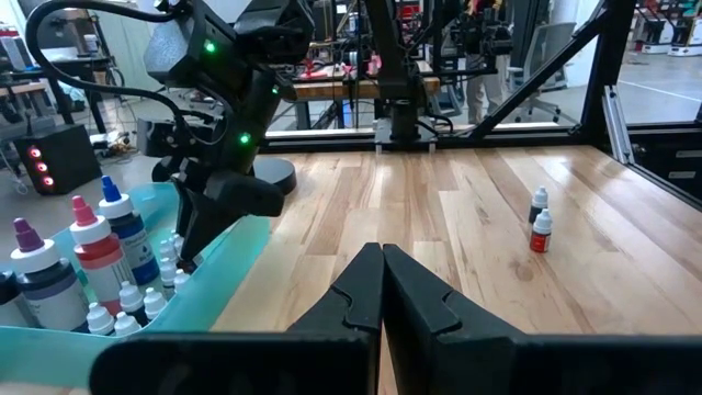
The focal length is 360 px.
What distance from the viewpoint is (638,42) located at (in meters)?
4.763

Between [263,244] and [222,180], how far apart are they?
0.502 ft

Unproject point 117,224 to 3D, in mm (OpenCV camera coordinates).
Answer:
(-237, 24, 354)

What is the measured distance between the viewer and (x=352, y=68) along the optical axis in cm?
188.8

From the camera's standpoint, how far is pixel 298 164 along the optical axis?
710 millimetres

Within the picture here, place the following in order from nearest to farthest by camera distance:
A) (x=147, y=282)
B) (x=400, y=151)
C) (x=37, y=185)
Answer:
(x=147, y=282)
(x=400, y=151)
(x=37, y=185)

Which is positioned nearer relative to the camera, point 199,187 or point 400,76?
point 199,187

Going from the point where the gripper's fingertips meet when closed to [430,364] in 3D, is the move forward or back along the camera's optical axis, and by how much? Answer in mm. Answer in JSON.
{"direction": "back", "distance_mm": 48}

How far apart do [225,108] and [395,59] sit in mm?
404

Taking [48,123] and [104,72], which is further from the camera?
[104,72]

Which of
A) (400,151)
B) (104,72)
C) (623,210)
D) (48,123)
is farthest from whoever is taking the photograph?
(104,72)

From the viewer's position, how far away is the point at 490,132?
740 millimetres

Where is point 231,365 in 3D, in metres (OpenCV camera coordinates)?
(-0.012, 0.016, 0.034)

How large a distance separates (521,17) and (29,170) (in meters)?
4.712

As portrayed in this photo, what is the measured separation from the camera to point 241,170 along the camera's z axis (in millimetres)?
342

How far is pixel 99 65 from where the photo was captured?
3577mm

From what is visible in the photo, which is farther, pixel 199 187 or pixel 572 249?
pixel 572 249

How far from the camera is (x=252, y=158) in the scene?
1.143 feet

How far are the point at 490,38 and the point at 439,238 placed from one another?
1.620 metres

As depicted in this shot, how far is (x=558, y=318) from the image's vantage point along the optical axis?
30.2 cm

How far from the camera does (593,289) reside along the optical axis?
0.335 m

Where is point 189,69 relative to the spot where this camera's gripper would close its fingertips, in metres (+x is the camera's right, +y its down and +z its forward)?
(-0.144, -0.126, 0.178)

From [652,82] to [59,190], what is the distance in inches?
230.14

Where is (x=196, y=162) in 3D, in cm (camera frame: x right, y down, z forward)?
(-14.3, -3.5, 32.3)

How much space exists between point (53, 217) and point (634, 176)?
3041 mm

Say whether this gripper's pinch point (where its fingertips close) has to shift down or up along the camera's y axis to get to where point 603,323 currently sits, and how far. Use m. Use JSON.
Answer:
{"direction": "down", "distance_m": 0.083}

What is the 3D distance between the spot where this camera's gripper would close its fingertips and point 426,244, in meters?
0.323
